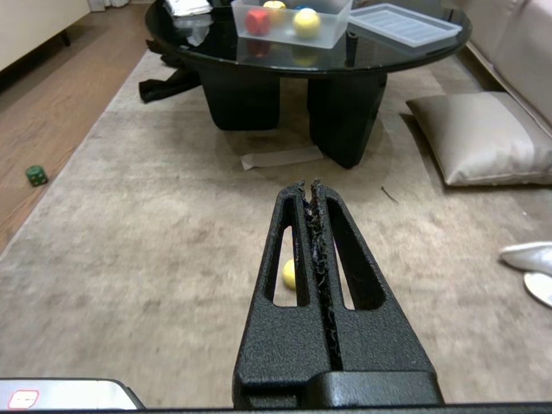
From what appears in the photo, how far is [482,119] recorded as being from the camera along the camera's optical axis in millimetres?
1162

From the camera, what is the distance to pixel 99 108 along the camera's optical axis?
1491 mm

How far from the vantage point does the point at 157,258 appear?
0.916m

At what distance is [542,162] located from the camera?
41.36 inches

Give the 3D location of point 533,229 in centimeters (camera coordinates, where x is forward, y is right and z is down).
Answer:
(99.7, 68.4, 6.0)

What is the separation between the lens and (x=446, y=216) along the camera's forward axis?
1033 millimetres

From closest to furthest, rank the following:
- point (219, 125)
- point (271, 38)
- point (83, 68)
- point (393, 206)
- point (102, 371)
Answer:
point (102, 371)
point (271, 38)
point (393, 206)
point (219, 125)
point (83, 68)

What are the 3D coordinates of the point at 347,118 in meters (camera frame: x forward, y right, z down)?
(1.063, 0.198, -0.254)

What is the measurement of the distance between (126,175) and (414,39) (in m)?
0.899

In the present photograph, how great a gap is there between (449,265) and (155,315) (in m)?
0.692

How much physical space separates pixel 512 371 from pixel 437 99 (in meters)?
0.917

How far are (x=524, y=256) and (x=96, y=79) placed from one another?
5.860 feet

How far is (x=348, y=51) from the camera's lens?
836 mm

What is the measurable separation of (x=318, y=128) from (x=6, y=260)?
37.27 inches

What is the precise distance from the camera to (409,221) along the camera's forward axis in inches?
40.00

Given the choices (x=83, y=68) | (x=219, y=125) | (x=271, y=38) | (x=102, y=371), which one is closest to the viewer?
(x=102, y=371)

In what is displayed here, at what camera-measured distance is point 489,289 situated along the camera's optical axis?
2.805ft

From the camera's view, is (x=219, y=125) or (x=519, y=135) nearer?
(x=519, y=135)

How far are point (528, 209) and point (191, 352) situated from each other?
980mm

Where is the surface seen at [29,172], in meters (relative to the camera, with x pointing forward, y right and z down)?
(1.102, -0.744, -0.105)

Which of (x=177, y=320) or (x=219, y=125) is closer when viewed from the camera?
(x=177, y=320)

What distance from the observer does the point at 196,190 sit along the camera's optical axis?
1.105 m
